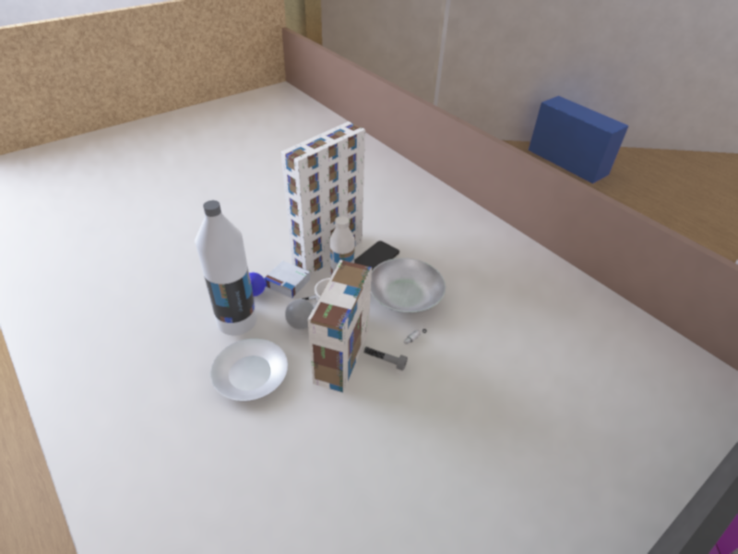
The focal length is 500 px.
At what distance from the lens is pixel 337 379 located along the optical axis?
97.1cm

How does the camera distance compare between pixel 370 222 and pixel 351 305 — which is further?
pixel 370 222

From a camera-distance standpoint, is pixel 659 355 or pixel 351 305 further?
pixel 659 355

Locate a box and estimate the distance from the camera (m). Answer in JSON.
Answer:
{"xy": [287, 279], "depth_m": 1.186}

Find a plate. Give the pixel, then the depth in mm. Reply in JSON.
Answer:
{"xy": [248, 369], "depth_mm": 1023}

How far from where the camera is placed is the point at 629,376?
1046 mm

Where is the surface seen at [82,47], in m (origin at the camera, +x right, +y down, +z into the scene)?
(-0.893, -0.715, 1.574)

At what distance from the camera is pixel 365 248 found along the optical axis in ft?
4.326

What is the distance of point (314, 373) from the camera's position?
98.1 centimetres

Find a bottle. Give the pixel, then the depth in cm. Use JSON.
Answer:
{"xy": [341, 243], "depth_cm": 112.1}

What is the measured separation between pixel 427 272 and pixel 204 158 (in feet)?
2.840

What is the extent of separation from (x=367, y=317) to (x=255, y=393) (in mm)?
272

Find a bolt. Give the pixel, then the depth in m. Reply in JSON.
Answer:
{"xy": [387, 357], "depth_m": 1.035}

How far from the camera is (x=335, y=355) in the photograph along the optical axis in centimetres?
92.0

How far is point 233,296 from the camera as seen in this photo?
1017 mm

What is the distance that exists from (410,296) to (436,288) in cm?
6.6

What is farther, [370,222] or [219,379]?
[370,222]

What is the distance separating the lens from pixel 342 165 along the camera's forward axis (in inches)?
44.14

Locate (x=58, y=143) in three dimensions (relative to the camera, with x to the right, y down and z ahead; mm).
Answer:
(-1022, -439, 1663)

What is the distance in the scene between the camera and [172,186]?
1.503m

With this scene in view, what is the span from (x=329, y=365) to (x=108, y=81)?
4.417 feet
